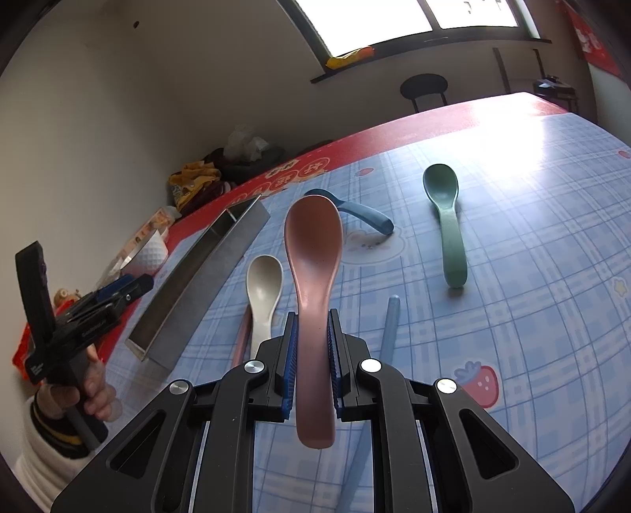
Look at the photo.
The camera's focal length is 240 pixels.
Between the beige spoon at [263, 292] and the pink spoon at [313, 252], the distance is 100 millimeters.
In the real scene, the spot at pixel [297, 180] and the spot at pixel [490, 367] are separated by 436 millimeters, point to point.
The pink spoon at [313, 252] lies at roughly 146 millimeters from the camera.
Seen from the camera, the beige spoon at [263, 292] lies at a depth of 227 millimeters.
